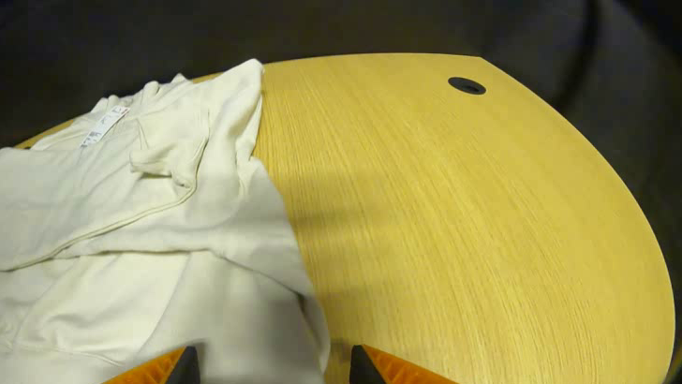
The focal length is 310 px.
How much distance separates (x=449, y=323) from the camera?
169 mm

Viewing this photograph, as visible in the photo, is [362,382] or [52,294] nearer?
[362,382]

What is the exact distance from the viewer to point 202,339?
0.140 m

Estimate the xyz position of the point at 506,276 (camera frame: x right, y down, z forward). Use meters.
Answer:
(0.128, 0.065, 0.193)

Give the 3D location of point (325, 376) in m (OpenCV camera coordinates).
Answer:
(-0.003, 0.120, 0.143)

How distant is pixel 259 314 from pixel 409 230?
4.97 inches

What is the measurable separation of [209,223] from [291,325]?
0.343ft

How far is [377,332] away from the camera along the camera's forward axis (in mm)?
165

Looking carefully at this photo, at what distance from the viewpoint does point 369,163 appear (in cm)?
27.0

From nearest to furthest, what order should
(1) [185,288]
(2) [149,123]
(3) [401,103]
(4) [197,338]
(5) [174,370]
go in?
(5) [174,370]
(4) [197,338]
(1) [185,288]
(2) [149,123]
(3) [401,103]

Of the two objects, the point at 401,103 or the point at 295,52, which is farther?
the point at 295,52

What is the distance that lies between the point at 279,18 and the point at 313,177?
29.0 cm

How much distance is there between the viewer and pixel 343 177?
0.842ft

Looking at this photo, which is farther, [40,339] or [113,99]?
[113,99]

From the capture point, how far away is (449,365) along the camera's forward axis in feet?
0.488

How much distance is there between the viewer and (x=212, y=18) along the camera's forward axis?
0.320 meters

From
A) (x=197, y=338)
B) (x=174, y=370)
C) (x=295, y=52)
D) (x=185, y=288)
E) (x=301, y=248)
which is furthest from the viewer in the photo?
(x=295, y=52)

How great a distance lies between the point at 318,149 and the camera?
283 millimetres

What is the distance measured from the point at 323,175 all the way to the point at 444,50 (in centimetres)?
41.6

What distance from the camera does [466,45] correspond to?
469 mm

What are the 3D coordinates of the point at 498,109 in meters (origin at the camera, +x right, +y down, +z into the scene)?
(0.223, -0.132, 0.359)

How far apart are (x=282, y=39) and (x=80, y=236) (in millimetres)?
397

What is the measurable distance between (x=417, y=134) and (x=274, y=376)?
10.80 inches
